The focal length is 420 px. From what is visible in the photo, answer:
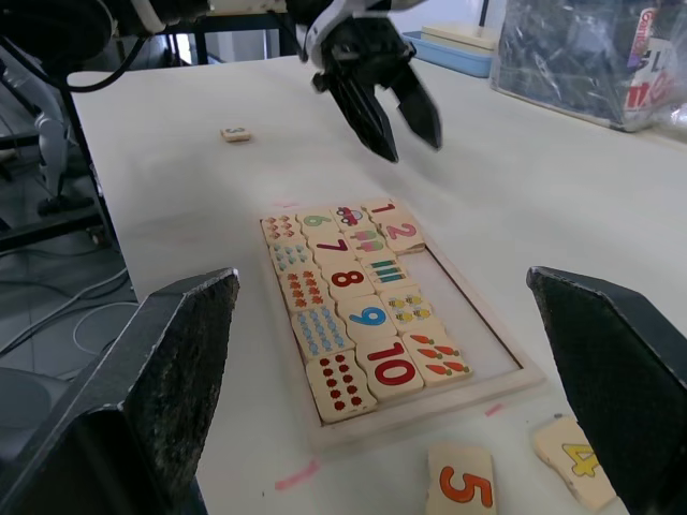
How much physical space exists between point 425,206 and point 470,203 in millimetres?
42

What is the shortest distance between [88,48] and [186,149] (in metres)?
0.159

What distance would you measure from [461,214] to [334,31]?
6.85 inches

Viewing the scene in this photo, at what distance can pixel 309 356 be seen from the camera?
22.5 cm

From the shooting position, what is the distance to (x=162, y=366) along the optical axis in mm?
64

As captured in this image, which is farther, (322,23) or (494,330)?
(322,23)

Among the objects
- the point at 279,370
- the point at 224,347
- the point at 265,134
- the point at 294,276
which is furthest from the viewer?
the point at 265,134

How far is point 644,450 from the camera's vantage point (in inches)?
2.52

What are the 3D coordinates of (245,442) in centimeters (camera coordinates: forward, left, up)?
(19.0, 4.4, -8.6)

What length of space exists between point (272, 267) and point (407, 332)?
0.341 feet

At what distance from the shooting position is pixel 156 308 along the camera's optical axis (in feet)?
0.235

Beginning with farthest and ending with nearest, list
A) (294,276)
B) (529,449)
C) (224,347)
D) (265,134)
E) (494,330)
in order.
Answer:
(265,134) > (294,276) > (494,330) > (529,449) > (224,347)

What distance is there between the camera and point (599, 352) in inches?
2.92

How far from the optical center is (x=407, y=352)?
229 millimetres

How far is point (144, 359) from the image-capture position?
6.0 centimetres

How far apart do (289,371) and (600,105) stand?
0.531 m

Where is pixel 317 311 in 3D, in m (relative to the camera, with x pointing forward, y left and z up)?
(0.251, 0.015, -0.034)

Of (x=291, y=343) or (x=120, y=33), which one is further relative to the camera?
(x=120, y=33)

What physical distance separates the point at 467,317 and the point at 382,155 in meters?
0.160

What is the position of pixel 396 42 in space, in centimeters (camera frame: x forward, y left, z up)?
(32.2, -4.2, 16.5)

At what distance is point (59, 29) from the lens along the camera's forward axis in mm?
274

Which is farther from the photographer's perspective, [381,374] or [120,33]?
[120,33]

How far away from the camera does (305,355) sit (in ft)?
0.742
